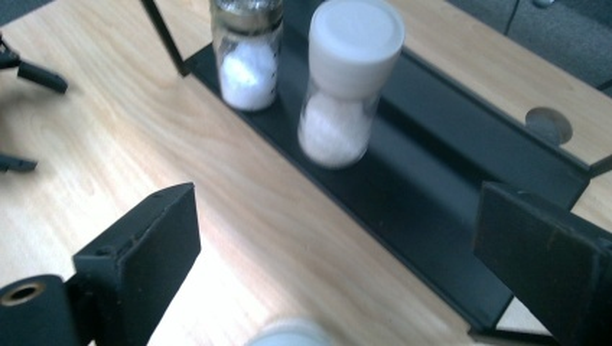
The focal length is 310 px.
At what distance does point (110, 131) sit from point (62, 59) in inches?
4.93

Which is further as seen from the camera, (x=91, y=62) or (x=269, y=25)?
(x=91, y=62)

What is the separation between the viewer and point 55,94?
34.1 centimetres

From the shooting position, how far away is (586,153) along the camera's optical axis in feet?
1.086

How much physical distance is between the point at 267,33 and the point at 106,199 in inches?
8.39

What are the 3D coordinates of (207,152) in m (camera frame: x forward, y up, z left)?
(0.317, 0.021, 0.099)

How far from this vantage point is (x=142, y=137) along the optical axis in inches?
12.69

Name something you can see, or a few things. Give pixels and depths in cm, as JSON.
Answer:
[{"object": "metal-lidded shaker", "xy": [247, 54], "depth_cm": 26.9}]

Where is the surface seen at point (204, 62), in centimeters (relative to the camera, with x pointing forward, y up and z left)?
(35.6, 12.5, 11.5)

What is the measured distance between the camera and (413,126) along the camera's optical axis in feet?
1.065

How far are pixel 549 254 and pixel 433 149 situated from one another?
0.849 ft

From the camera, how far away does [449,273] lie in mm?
266

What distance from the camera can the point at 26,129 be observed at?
32.2 centimetres

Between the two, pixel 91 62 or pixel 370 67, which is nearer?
pixel 370 67

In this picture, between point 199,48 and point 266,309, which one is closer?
point 266,309

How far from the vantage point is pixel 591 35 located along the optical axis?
1480 mm

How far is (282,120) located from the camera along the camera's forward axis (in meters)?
0.319

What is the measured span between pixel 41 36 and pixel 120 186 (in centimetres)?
23.9
